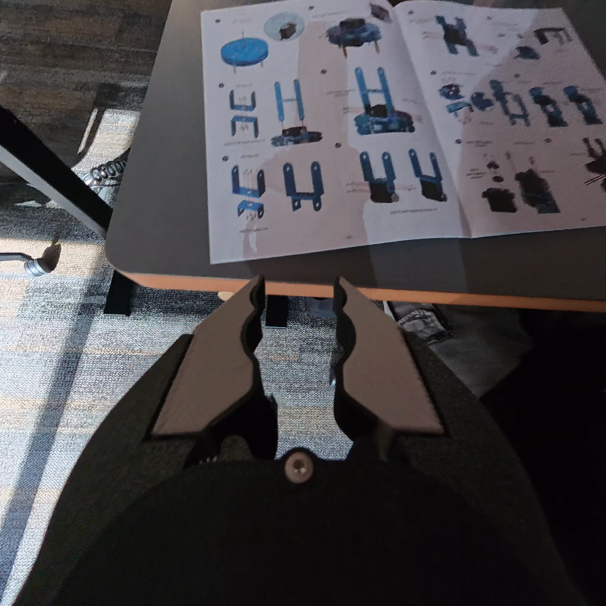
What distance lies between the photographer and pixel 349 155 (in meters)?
0.215

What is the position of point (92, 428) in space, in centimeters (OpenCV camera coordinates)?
(-67.8, 40.4, 81.7)

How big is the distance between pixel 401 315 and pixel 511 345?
0.465 feet

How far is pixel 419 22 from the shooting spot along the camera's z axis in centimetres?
26.9

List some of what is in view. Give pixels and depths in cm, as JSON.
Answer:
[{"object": "open instruction booklet", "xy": [360, 131], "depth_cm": 22.1}]

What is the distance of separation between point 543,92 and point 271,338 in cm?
83.3

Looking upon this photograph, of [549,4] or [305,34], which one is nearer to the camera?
[305,34]

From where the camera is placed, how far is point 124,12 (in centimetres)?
133.6

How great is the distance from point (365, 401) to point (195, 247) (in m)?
0.173

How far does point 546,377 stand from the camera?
29.6cm

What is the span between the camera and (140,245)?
192mm

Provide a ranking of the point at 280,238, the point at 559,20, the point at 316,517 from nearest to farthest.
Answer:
1. the point at 316,517
2. the point at 280,238
3. the point at 559,20

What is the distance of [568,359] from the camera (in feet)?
0.965

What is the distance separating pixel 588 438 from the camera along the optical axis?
0.242 m

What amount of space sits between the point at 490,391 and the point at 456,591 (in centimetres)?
36.5

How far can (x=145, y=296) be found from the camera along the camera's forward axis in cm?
94.0

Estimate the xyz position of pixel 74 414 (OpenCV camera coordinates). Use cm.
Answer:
(-74.1, 36.1, 82.5)

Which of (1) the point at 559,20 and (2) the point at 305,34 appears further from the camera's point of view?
(1) the point at 559,20
